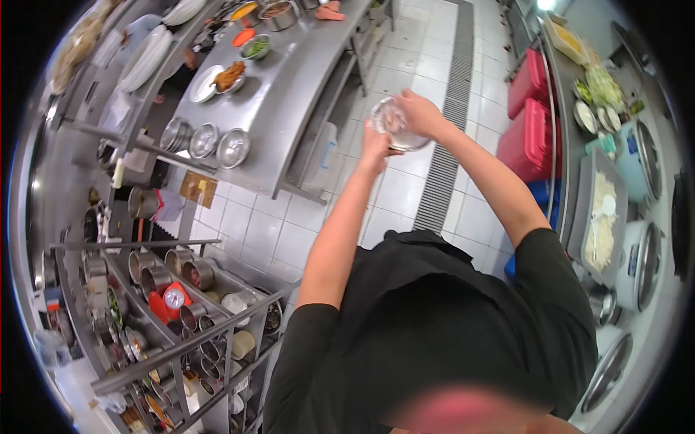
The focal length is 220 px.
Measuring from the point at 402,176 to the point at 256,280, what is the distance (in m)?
1.267

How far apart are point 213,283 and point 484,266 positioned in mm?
1755

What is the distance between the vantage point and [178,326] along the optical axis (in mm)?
721

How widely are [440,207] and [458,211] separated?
0.137m

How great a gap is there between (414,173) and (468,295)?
140.3 centimetres

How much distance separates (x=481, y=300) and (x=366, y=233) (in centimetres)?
134.2

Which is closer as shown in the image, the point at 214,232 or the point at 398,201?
the point at 398,201

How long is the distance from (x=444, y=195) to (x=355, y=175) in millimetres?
1254

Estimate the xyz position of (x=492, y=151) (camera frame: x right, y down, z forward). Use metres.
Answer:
(1.094, -0.557, 1.376)

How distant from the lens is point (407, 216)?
5.008 feet

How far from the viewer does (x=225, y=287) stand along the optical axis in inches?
44.70

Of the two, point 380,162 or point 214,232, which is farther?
point 214,232

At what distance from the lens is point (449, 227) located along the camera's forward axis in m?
1.466

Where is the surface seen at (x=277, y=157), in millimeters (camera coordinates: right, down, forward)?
(-260, -243, 763)

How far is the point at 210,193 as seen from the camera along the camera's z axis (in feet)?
5.943

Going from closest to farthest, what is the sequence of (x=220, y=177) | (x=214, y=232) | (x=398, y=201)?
1. (x=220, y=177)
2. (x=398, y=201)
3. (x=214, y=232)

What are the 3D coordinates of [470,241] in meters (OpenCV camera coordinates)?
(0.856, 0.117, 1.410)

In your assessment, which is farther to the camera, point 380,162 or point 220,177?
point 220,177

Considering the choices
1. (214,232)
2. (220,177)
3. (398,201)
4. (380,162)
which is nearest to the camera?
(380,162)

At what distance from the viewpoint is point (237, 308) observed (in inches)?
42.84

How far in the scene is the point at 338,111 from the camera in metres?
1.277

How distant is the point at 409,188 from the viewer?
1.517 m

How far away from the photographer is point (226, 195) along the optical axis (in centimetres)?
179.6
